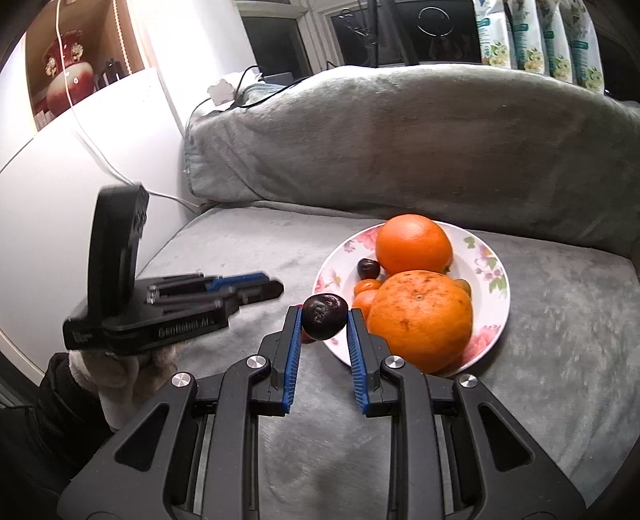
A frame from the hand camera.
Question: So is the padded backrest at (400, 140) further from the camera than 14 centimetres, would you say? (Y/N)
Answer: Y

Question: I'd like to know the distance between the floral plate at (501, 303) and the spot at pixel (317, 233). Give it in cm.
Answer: Best guess: 25.3 centimetres.

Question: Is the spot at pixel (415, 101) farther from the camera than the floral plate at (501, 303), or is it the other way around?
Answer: That's the spot at pixel (415, 101).

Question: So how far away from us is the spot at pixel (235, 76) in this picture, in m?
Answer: I'd say 0.336 metres.

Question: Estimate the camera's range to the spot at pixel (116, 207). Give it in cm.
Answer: It's 10.4 centimetres away.

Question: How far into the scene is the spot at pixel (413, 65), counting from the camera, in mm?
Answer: The spot at pixel (413, 65) sits about 256 millimetres away.

